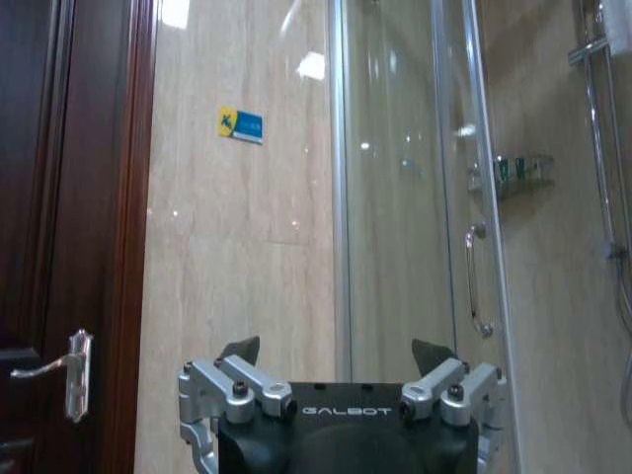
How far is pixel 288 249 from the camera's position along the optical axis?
0.913 metres

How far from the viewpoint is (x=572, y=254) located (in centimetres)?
117.3

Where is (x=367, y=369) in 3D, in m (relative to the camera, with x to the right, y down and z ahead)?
(0.137, 0.265, 0.885)

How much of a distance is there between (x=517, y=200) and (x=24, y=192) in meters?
1.641

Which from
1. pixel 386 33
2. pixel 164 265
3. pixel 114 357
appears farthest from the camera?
pixel 386 33

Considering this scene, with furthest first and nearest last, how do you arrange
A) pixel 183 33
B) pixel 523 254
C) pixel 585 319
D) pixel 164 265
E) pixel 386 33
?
pixel 523 254
pixel 585 319
pixel 386 33
pixel 183 33
pixel 164 265

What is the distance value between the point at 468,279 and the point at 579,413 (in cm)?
91.3

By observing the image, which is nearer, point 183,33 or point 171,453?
point 171,453

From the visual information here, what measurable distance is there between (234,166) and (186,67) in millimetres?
227

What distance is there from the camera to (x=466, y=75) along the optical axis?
26.47 inches

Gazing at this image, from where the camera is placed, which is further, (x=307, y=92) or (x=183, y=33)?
(x=307, y=92)

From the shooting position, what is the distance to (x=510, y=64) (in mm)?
1420

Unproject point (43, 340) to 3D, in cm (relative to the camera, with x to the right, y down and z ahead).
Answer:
(-61.1, 16.5, 72.0)

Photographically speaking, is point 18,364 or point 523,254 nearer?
point 18,364

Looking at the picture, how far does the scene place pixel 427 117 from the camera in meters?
0.741

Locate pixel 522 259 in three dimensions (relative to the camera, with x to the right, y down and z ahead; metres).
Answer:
(0.851, 0.055, 1.326)

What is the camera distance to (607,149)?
1.083m

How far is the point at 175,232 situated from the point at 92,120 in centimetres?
30.6

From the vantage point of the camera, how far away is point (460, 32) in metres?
0.706

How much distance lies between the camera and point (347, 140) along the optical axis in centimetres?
101.8

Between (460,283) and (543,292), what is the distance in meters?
0.882

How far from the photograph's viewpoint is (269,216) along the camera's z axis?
35.35 inches

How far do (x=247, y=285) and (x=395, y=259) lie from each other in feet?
1.264
